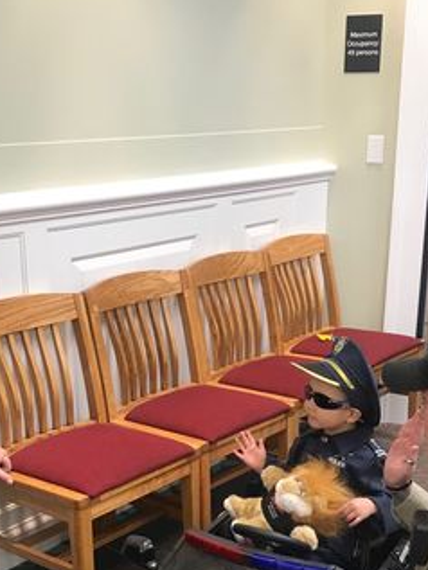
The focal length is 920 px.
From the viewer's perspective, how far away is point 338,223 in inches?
168

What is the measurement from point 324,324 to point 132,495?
5.99ft

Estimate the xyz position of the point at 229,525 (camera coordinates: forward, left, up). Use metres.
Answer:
(2.21, -0.04, -0.59)

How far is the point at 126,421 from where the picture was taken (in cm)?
288

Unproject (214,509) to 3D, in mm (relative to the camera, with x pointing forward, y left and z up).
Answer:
(3256, -5, -810)

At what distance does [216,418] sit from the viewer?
2.83 meters

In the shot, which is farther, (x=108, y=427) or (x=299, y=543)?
(x=108, y=427)

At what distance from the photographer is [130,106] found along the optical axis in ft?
10.5

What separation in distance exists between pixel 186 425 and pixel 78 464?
44 centimetres

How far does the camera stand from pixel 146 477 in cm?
248

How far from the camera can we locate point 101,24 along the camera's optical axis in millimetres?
3055

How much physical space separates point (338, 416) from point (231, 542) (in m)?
0.43

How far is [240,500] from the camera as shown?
2.27 meters

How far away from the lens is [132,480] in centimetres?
243

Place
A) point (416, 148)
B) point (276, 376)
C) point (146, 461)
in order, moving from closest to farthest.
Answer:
point (146, 461) → point (276, 376) → point (416, 148)

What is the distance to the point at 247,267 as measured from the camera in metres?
3.61

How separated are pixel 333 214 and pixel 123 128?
141 cm

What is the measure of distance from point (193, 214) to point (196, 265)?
21 cm

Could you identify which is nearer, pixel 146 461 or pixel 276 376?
pixel 146 461

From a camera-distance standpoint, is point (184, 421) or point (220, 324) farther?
point (220, 324)

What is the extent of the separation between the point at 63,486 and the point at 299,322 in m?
1.73

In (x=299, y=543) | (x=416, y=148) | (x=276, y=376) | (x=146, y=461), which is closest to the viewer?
(x=299, y=543)

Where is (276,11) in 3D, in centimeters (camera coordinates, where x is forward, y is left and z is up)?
(388, -25, 110)
